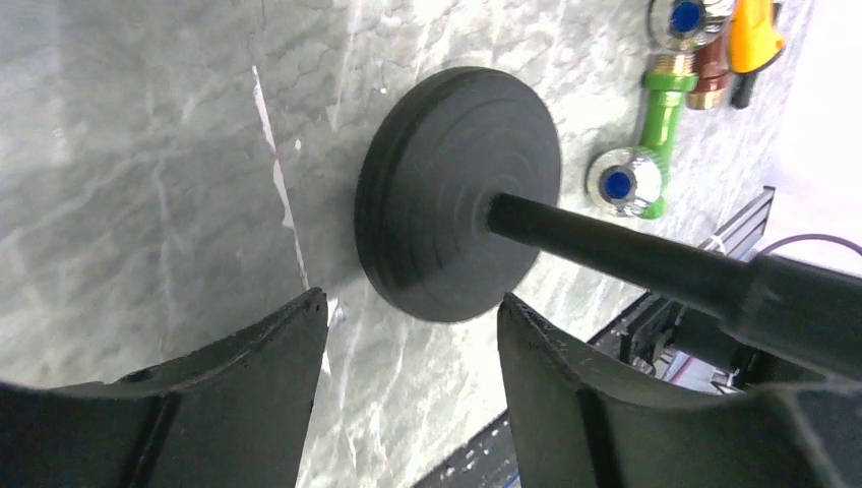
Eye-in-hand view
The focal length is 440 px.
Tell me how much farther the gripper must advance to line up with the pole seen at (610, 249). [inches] 0.3 inches.
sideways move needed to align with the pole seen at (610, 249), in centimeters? Right by 6.4 centimeters.
